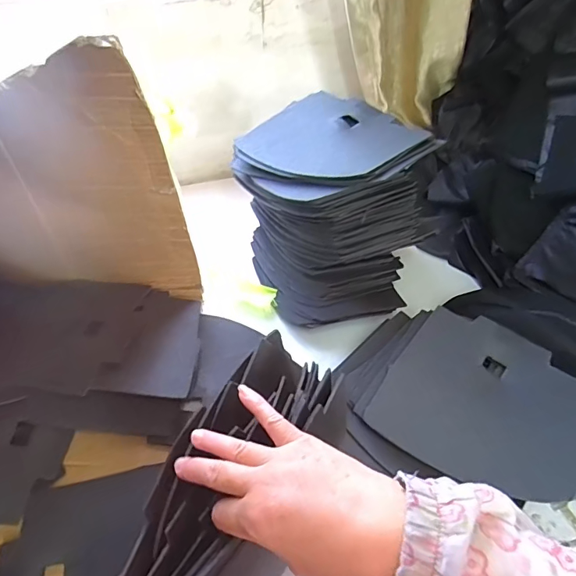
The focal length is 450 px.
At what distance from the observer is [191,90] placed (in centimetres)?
83.7

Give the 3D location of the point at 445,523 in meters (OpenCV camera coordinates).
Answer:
(0.090, 0.135, 0.257)

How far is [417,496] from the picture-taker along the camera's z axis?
270 mm

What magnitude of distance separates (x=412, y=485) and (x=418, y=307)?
38.9 cm

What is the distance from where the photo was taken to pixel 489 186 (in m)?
0.768

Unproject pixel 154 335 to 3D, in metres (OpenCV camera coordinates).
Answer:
(-0.182, 0.065, 0.612)

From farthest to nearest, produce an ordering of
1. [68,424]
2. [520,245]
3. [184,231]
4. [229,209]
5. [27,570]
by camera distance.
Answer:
1. [229,209]
2. [520,245]
3. [184,231]
4. [68,424]
5. [27,570]

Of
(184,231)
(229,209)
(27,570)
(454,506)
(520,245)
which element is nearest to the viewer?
(454,506)

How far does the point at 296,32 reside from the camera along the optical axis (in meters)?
0.817

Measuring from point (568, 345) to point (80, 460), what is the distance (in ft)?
1.977

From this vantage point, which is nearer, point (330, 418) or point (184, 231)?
point (330, 418)

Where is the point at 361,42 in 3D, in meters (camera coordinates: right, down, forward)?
(0.127, -0.422, 0.769)

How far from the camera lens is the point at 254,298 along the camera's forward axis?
713 millimetres

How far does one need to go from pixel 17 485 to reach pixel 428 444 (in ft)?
1.518

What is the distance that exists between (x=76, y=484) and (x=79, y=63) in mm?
461

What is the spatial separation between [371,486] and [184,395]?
0.324m

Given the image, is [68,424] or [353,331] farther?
[353,331]

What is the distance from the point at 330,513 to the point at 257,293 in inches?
18.55

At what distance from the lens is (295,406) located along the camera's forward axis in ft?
1.204

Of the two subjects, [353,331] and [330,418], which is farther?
[353,331]

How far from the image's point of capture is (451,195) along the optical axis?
846mm

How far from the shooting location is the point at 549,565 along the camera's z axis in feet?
0.876

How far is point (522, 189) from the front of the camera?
2.405 ft
